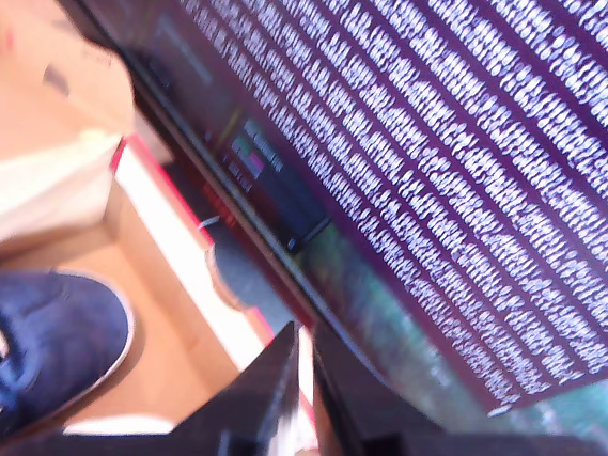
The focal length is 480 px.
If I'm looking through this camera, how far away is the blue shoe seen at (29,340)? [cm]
approx. 25.4 cm
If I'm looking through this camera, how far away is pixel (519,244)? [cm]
approx. 18.9 cm
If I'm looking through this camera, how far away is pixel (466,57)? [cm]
approx. 17.6 cm
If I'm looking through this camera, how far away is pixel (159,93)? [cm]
approx. 29.0 cm
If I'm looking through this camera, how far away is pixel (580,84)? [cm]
approx. 15.8 cm
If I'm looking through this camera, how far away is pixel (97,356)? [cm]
approx. 28.3 cm
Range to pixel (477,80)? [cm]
approx. 17.7 cm
